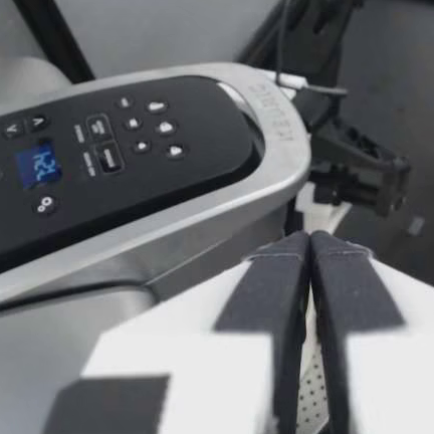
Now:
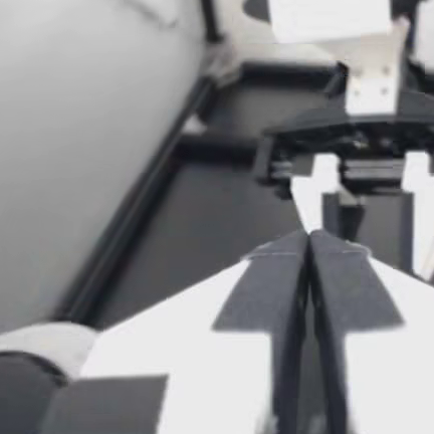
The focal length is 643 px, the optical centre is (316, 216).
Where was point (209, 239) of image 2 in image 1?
[343, 60]
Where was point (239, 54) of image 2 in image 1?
out of view
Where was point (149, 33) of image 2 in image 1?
out of view
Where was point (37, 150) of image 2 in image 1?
out of view
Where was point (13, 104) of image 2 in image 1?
out of view
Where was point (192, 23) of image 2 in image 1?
out of view
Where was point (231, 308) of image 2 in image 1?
on the gripper
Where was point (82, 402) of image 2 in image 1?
on the gripper
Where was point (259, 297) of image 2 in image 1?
on the gripper
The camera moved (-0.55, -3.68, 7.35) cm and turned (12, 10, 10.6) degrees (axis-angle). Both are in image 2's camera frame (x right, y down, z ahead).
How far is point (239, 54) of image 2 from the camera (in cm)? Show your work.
Same point in image 1: out of view, so can't triangulate
Estimated depth: about 79.2 cm
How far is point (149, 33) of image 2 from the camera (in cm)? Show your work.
Same point in image 1: out of view, so can't triangulate
Estimated depth: about 64.7 cm
